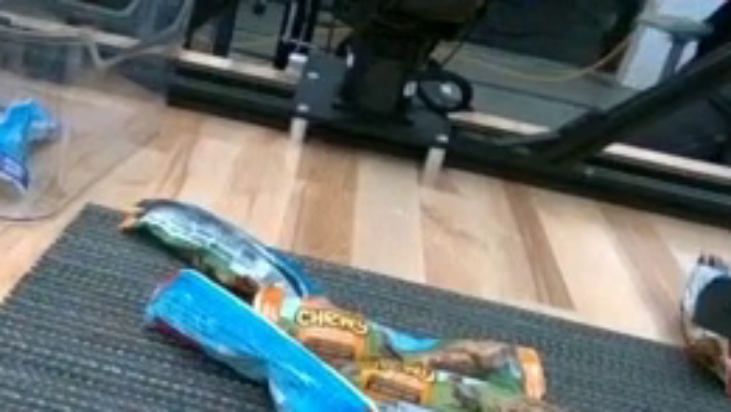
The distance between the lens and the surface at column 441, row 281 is 55 cm.
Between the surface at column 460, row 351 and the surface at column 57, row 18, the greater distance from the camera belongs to the surface at column 57, row 18.
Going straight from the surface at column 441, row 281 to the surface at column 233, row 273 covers 14 cm.
